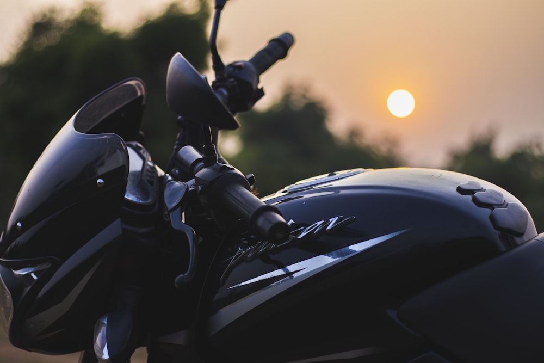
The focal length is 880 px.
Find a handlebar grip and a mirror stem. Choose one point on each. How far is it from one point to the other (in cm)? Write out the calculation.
Handlebar grip: at (254, 212), depth ≈ 107.1 cm
Mirror stem: at (214, 44), depth ≈ 128.6 cm
Difference across the image ≈ 24.4 cm
Depth difference = 128.6 - 107.1 = 21.5 cm
Straight-line distance = √(difference across the image² + depth difference²) = √(24.4² + 21.5²) = 32.5 cm
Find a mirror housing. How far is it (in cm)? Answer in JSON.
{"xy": [195, 96], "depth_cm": 108.9}
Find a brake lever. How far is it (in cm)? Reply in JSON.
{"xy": [178, 224], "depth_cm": 118.2}
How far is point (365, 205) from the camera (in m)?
1.175
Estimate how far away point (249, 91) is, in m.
1.532
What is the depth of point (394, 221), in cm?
114.6
